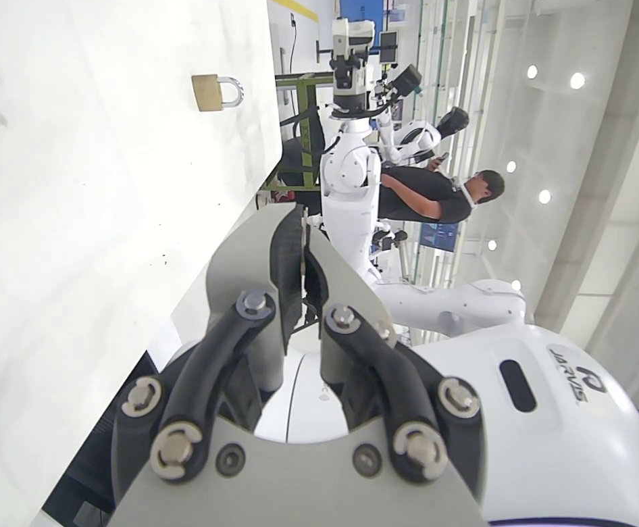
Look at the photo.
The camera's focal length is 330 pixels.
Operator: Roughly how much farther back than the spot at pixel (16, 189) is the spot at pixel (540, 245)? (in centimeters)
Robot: 451.6 centimetres behind.
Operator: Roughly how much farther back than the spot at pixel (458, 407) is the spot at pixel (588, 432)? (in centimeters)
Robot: 24.3 centimetres behind.
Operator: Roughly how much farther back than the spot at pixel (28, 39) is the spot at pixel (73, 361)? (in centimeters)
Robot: 7.1 centimetres behind.
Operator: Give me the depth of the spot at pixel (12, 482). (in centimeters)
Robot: Approximately 20.0 centimetres.
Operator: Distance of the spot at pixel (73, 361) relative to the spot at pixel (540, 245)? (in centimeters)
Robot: approx 563.1 centimetres
